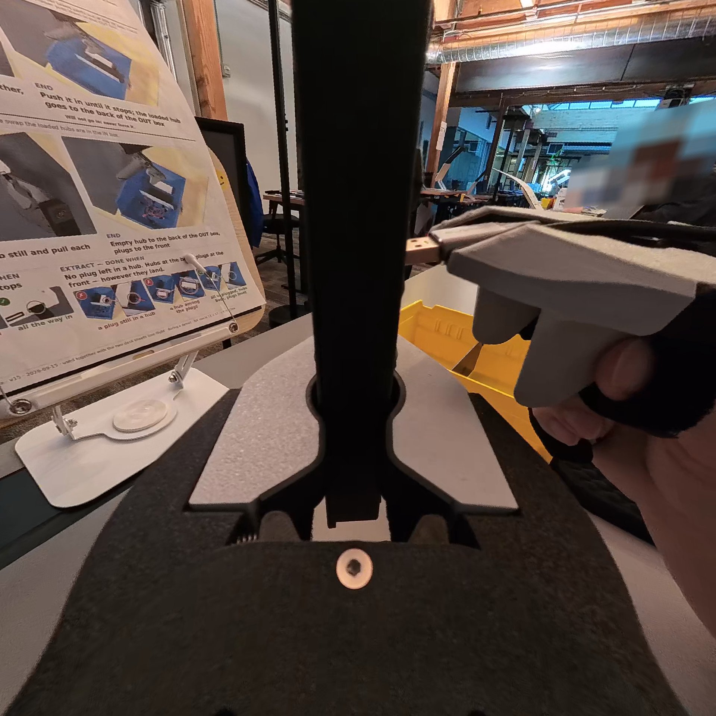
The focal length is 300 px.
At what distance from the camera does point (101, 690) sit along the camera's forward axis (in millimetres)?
38

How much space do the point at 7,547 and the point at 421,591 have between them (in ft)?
1.372

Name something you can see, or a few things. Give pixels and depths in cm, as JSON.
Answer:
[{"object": "plug", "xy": [422, 250], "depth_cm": 8.9}]

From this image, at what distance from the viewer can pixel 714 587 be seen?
0.128 meters

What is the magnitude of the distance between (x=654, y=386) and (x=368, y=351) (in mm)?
88

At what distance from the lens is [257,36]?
166.00 inches

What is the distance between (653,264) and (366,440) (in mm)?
87

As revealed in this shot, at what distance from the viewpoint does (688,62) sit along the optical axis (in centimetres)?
397.7

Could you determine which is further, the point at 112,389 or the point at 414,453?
the point at 112,389

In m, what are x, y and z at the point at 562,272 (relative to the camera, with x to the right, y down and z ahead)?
(0.051, -0.022, 0.075)

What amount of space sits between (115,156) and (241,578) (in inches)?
15.52

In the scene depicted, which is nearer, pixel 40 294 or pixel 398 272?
pixel 398 272

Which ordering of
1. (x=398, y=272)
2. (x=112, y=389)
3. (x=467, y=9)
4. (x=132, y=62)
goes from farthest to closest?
(x=467, y=9)
(x=112, y=389)
(x=132, y=62)
(x=398, y=272)

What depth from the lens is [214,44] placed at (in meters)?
2.211

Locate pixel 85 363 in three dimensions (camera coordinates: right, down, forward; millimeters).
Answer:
(-243, 5, 268)

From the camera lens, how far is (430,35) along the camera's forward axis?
15.132ft

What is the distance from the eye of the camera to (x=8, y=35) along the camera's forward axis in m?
0.244

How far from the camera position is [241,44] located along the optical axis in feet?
13.410
